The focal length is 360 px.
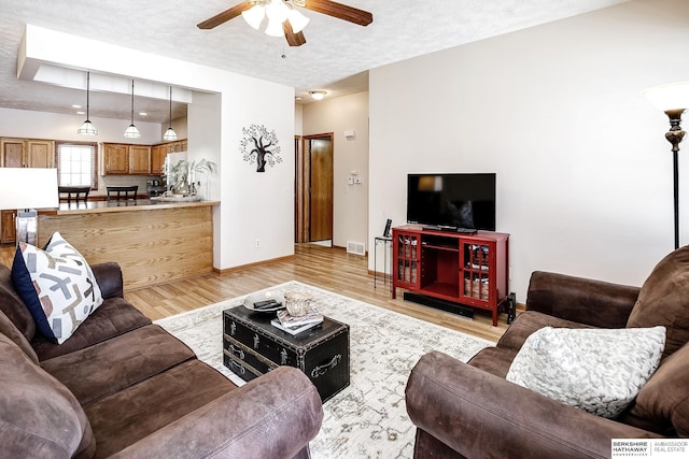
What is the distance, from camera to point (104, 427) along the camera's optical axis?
1.17m

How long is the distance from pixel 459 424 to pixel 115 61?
4463 millimetres

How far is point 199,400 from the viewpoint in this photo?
4.30 feet

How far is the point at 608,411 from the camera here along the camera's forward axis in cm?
99

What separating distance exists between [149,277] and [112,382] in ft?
10.5

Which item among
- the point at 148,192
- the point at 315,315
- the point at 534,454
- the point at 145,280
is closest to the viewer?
the point at 534,454

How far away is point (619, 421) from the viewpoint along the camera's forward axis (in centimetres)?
100

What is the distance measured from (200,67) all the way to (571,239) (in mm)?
4438

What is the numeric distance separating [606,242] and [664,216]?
0.42 metres

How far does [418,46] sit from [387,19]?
29.3 inches

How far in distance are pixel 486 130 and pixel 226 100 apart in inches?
126

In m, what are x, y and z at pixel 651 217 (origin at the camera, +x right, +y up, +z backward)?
(2.39, 0.09, -2.83)

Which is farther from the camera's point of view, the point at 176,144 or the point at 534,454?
the point at 176,144

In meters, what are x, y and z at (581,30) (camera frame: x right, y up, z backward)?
(2.00, 1.68, -3.06)

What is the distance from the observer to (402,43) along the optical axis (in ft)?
12.1

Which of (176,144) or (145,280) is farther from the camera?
(176,144)

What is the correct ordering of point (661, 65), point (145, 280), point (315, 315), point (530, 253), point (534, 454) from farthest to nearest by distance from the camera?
point (145, 280), point (530, 253), point (661, 65), point (315, 315), point (534, 454)

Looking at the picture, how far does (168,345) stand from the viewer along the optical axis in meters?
1.72

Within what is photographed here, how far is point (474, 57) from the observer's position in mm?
3666

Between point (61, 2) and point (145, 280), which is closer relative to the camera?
point (61, 2)

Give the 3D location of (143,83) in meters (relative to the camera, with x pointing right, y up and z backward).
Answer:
(-2.64, 1.93, -4.79)

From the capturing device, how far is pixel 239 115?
191 inches

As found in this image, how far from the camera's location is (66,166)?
7656 mm
